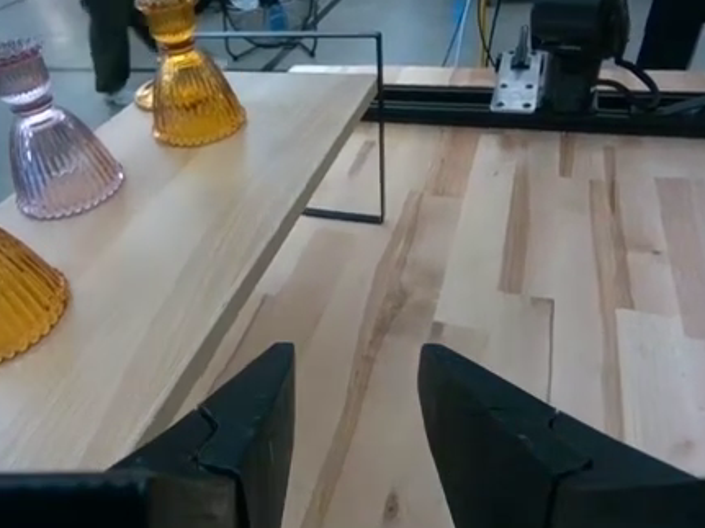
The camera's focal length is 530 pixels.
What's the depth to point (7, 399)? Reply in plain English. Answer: 8.2 inches.
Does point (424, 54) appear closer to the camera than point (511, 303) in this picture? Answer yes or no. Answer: No
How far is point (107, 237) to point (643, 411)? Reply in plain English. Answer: Around 13.8 inches.
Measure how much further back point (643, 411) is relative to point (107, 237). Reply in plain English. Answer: It's 2.4 inches deeper.
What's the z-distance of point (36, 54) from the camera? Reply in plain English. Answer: Depth: 11.0 inches.
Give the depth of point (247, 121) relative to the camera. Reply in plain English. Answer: Around 15.3 inches.
